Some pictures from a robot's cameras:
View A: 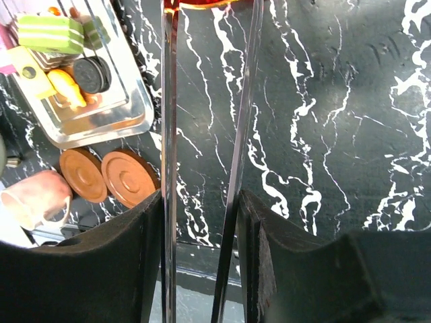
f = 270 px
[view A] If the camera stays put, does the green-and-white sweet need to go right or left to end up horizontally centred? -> right
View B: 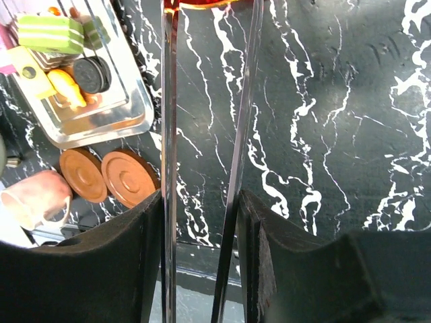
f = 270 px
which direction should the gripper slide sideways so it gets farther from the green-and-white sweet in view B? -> right
